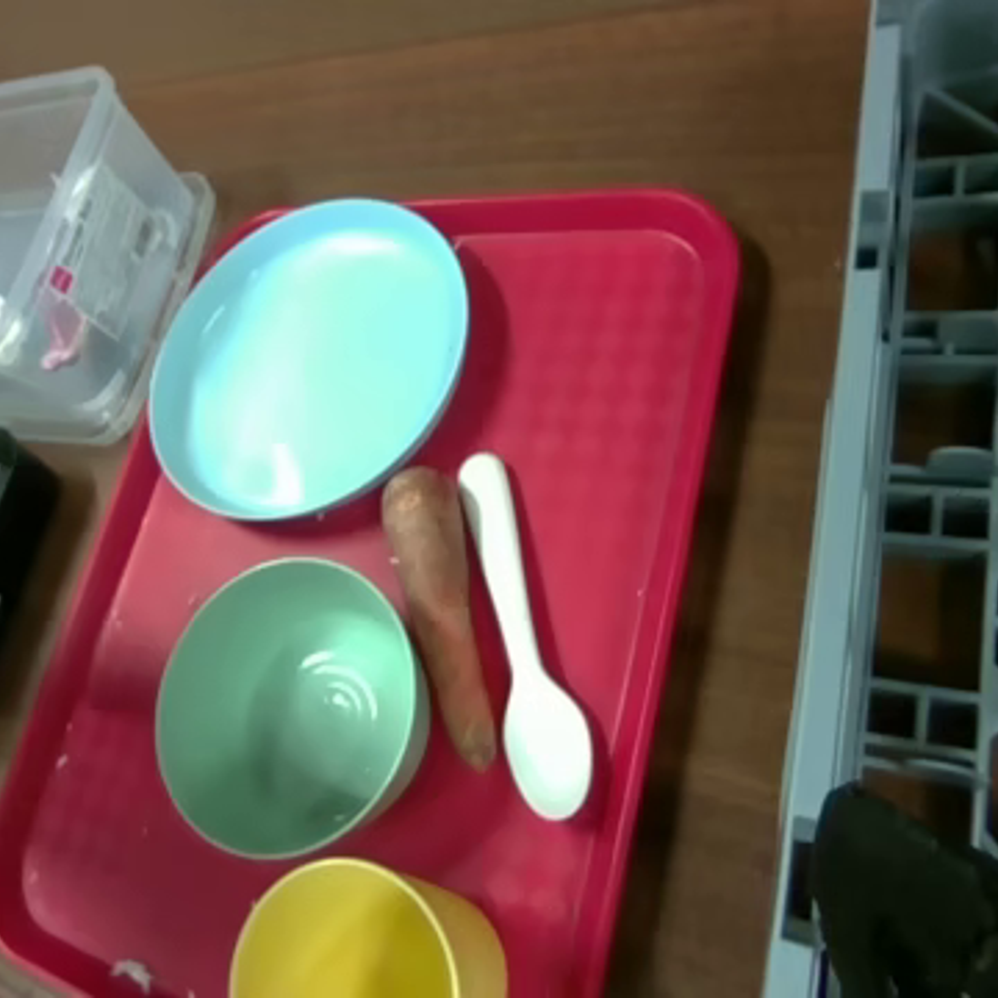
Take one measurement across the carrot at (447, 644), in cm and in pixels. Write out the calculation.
Real size ≈ 12.4 cm
Opposite edges: (412, 470), (472, 767)
Size in pixels = √((472 − 412)² + (767 − 470)²) = 303 px
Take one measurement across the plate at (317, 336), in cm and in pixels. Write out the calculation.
Real size ≈ 18.4 cm
Opposite edges: (197, 504), (423, 220)
Size in pixels = √((423 − 197)² + (504 − 220)²) = 363 px
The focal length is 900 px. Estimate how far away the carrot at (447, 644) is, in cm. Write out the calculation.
Distance from the camera = focal length × real size / size in pixels = 900 × 12.4 / 303 = 36.8 cm
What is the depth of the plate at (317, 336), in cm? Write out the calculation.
Distance from the camera = focal length × real size / size in pixels = 900 × 18.4 / 363 = 45.6 cm
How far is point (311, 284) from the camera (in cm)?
49.7
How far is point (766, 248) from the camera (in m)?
0.393
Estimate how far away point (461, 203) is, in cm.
45.6
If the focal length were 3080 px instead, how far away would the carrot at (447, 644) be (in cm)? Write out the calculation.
Distance from the camera = focal length × real size / size in pixels = 3080 × 12.4 / 303 = 126.0 cm
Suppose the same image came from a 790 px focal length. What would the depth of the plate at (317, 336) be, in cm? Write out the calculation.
Distance from the camera = focal length × real size / size in pixels = 790 × 18.4 / 363 = 40.0 cm
